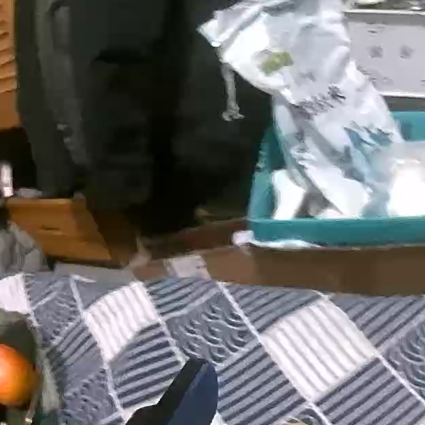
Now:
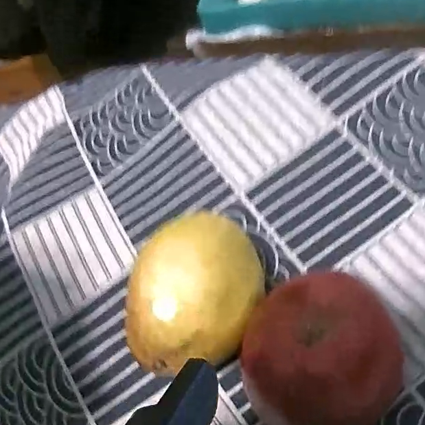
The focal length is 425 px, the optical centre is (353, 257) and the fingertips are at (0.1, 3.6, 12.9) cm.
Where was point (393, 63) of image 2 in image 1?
[414, 308]
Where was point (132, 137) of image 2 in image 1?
[220, 347]
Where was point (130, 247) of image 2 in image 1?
out of view
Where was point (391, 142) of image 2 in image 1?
[415, 368]
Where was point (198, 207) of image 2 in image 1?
[279, 410]
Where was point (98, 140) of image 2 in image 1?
[191, 345]
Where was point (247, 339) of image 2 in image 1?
out of view
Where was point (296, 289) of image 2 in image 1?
out of view
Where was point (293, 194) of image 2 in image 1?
[349, 404]
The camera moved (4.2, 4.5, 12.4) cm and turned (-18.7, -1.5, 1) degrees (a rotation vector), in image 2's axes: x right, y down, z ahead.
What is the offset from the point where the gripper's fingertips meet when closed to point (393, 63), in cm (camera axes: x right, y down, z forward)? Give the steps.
Same point in image 1: (414, 308)
Lens distortion: too large to triangulate
Estimated depth ≈ 25.3 cm
Right of the camera ≈ 2.6 cm
Down from the camera ≈ -12.5 cm
From the fingertips = (right, down, depth) - fingertips = (2.6, -12.5, 25.3) - (0.1, 3.6, 12.9) = (2.5, -16.1, 12.4) cm
Between the fingers? no
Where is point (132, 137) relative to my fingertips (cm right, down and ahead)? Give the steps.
Same point in image 1: (220, 347)
Lens distortion: too large to triangulate
Estimated depth ≈ 25.8 cm
Right of the camera ≈ -15.4 cm
Down from the camera ≈ -8.3 cm
From the fingertips = (right, down, depth) - fingertips = (-15.4, -8.3, 25.8) - (0.1, 3.6, 12.9) = (-15.5, -11.9, 12.9) cm
Between the fingers? no
